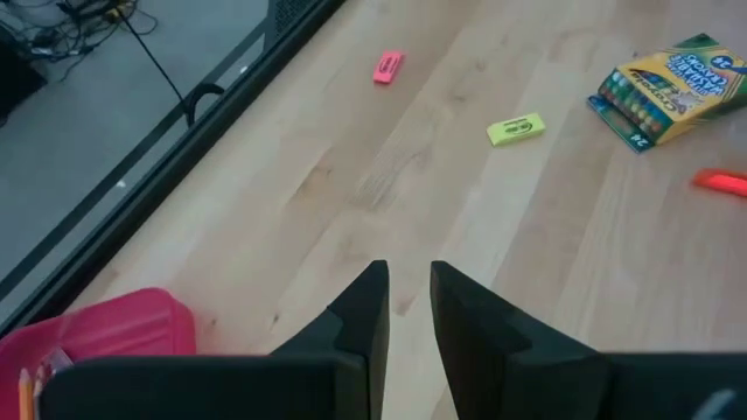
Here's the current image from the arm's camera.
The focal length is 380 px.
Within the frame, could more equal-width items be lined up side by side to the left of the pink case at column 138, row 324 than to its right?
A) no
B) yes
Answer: A
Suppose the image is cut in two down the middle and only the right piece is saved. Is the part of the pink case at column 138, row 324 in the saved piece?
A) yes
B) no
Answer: B
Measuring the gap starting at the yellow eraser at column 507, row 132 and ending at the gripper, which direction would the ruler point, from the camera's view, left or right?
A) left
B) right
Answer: A
